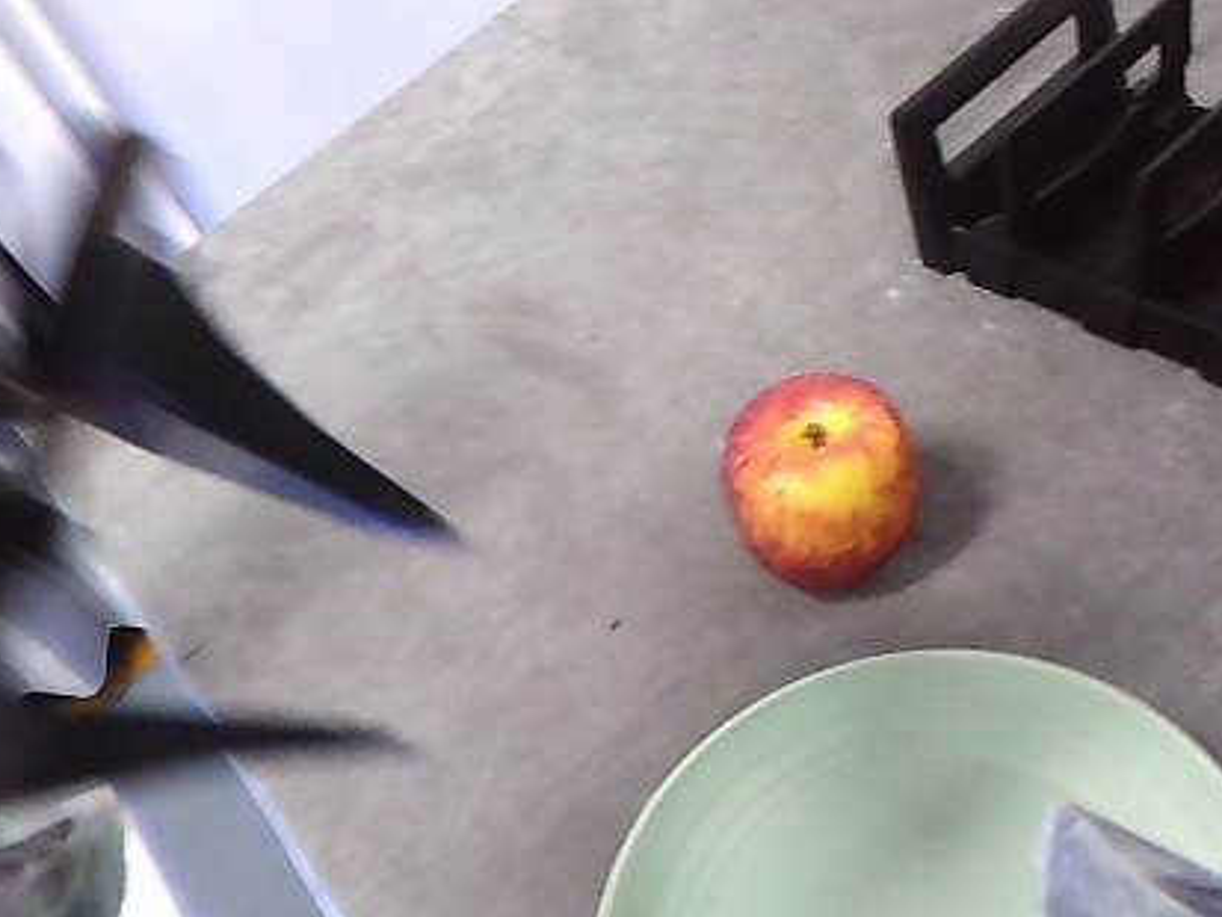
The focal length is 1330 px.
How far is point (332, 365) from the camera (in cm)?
71.5
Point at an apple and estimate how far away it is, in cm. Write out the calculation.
Position in the image: (821, 457)
Edges: (819, 374), (819, 587)
Size in pixels = 587 - 374 = 213 px
True size ~ 7.7 cm
Distance = focal length * true size / size in pixels = 1330 * 7.7 / 213 = 48.1 cm
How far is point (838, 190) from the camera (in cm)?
64.5
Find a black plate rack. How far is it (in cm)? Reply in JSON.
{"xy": [1176, 261], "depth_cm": 51.4}
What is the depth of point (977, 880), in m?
0.414
